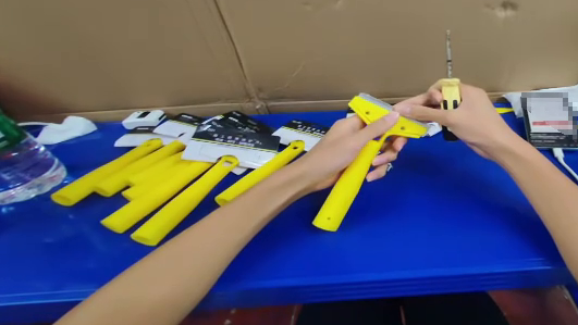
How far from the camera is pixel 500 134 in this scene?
323 mm

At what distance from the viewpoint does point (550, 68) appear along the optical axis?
50.5 centimetres

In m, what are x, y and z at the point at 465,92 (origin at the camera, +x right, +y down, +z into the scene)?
(0.198, -0.102, 0.350)

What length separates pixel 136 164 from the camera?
58.4 cm

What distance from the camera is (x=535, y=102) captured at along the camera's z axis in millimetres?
483

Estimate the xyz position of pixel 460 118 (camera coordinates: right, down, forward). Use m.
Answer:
(0.183, -0.059, 0.343)

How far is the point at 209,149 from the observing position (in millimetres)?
536

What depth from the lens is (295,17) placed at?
49.4 centimetres

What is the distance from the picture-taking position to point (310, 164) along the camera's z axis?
1.285 feet

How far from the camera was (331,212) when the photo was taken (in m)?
0.40

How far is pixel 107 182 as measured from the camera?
56.3 centimetres
